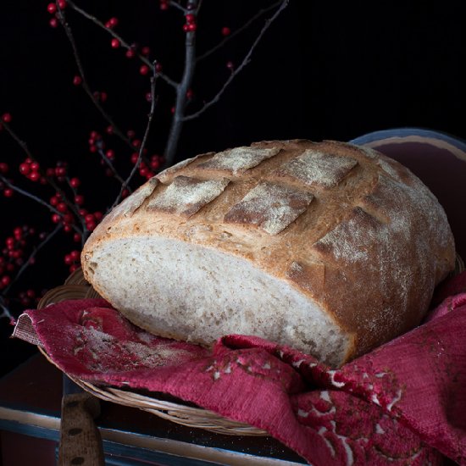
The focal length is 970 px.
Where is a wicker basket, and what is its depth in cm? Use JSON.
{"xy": [138, 399], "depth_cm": 61.9}
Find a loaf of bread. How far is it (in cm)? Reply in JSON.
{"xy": [277, 249], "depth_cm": 66.5}
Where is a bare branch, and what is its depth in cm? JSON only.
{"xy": [141, 144], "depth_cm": 87.0}
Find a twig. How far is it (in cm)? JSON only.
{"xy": [84, 78], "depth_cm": 84.8}
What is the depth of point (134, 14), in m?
0.941
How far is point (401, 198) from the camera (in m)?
0.735
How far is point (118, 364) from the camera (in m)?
0.666
